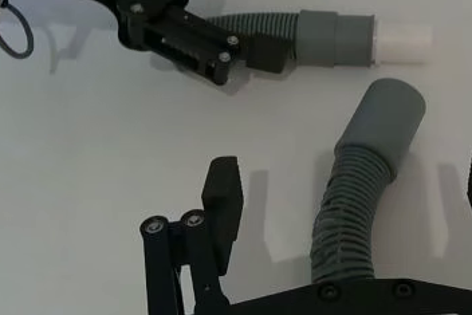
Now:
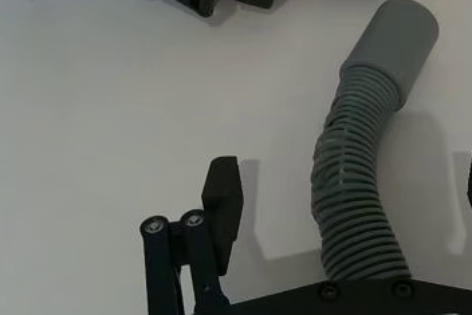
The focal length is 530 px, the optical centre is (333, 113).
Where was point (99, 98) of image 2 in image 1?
[116, 170]
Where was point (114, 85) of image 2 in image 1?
[129, 157]
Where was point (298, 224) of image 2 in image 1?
hidden
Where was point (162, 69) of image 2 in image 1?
[175, 141]
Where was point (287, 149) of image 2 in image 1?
[294, 219]
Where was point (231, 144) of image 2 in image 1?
hidden
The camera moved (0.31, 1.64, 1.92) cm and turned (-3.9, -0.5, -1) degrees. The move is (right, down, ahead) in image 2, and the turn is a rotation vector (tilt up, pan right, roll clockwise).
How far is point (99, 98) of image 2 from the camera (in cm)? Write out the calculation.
Match in image 1: (116, 170)
Lens distortion: small
With the camera's turn undone = (116, 170) rotated by (3.9, 0.5, 1) degrees = (122, 130)
Disparity in y = 130 - 98 = 32 px
Pixels from centre = 130 - 113 = 17 px
Depth = (focal length * move down - pixels from centre * move ahead) / disparity = (530 * 1.64 - 17 * 1.92) / 32 = (869.2 - 32.64) / 32 = 836.56 / 32 = 26.1 cm
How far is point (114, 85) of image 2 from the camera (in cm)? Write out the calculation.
Match in image 1: (129, 157)
Lens distortion: small
With the camera's turn undone = (129, 157) rotated by (3.9, 0.5, 1) degrees = (134, 117)
Disparity in y = 117 - 85 = 32 px
Pixels from centre = 117 - 113 = 4 px
Depth = (focal length * move down - pixels from centre * move ahead) / disparity = (530 * 1.64 - 4 * 1.92) / 32 = (869.2 - 7.68) / 32 = 861.52 / 32 = 26.9 cm
